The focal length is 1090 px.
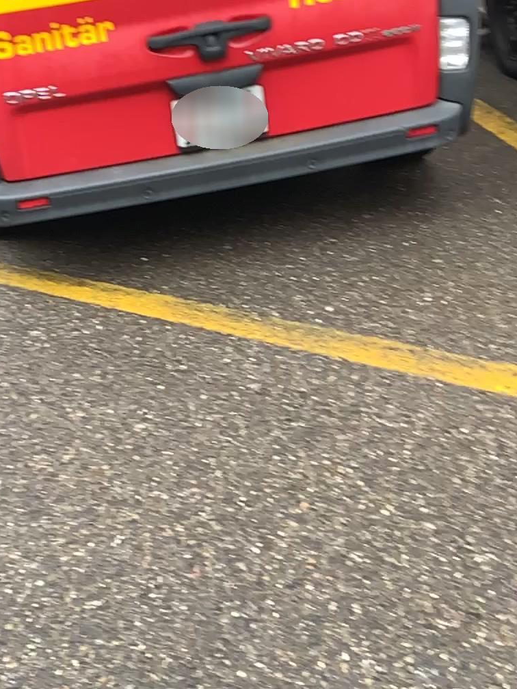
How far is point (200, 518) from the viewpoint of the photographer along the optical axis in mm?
2489

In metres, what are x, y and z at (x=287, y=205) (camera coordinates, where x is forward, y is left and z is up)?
(4.12, -0.11, 0.53)

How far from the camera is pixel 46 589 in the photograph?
2331 millimetres

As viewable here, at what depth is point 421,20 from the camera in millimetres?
3616

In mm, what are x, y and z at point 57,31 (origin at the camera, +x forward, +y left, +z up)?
(3362, 631, 984)

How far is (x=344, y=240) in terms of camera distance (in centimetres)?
379

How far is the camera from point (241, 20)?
11.4 ft

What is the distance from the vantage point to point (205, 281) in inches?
142

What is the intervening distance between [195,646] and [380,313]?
4.64ft

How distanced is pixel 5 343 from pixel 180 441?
33.8 inches

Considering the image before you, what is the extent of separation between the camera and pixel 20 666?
2.13 m

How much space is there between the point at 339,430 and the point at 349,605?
623mm

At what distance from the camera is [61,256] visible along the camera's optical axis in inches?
153

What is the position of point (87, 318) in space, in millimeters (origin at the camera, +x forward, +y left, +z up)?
(3457, 546, 84)

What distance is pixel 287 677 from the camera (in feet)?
6.72
